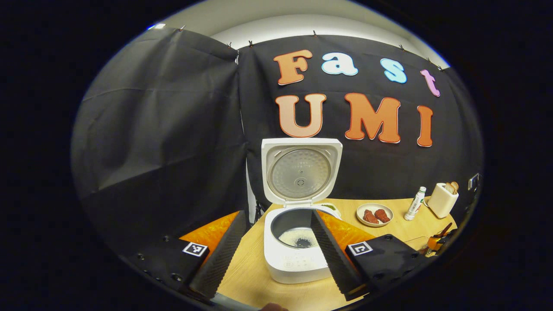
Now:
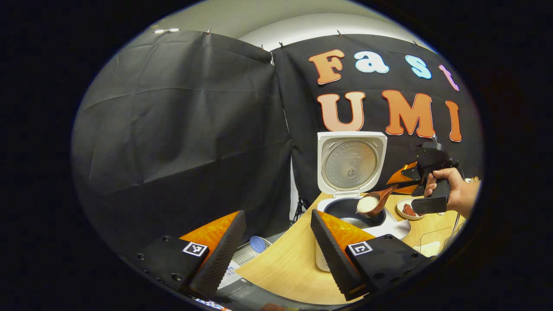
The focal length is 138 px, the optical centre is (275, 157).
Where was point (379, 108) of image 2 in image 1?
[340, 112]
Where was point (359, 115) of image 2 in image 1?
[317, 118]
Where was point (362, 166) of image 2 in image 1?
[313, 176]
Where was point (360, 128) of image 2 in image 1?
[317, 132]
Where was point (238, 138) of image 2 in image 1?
[187, 142]
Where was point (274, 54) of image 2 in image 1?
[241, 52]
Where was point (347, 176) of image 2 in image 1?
[296, 186]
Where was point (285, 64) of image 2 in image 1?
[249, 63]
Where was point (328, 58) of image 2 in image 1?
[294, 59]
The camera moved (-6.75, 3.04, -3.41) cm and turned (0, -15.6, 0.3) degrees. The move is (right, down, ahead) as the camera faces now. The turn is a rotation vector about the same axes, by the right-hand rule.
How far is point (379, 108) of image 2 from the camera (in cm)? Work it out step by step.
Match in image 1: (340, 112)
Lens distortion: too large to triangulate
Depth ≈ 59.9 cm
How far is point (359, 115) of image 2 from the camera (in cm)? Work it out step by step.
Match in image 1: (317, 118)
Lens distortion: too large to triangulate
Depth ≈ 70.6 cm
